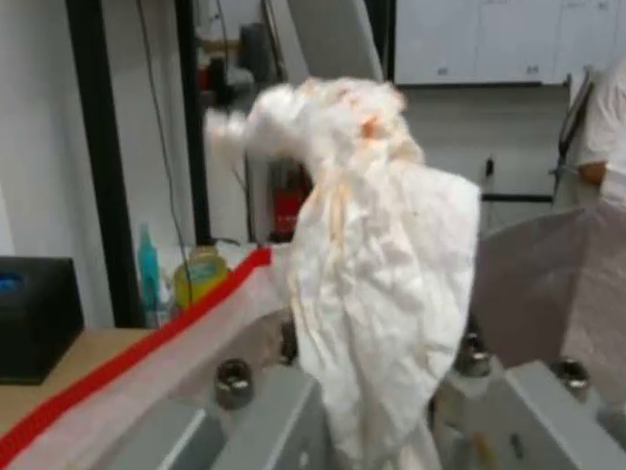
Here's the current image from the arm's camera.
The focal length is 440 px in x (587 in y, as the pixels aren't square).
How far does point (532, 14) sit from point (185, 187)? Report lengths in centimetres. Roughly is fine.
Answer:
212 centimetres.
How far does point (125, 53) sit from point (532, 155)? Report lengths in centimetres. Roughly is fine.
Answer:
261 centimetres.
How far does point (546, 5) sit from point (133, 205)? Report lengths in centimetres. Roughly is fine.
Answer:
239 centimetres.
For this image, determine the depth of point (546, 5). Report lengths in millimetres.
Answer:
2426 millimetres.
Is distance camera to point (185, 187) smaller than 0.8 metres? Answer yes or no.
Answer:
No.
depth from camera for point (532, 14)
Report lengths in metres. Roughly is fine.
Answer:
2.44 metres.
